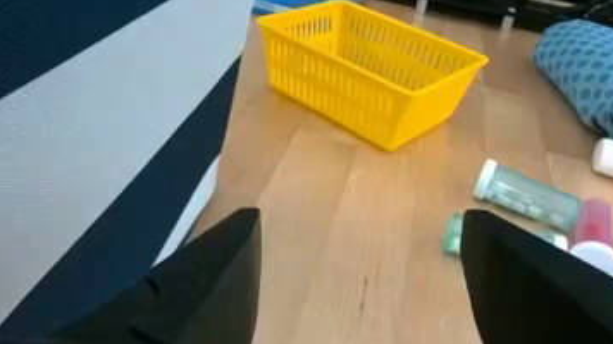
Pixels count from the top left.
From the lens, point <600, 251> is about 30.2 cm away.
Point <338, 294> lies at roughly 31.0 cm from the camera.
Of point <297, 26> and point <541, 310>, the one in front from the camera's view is point <541, 310>.
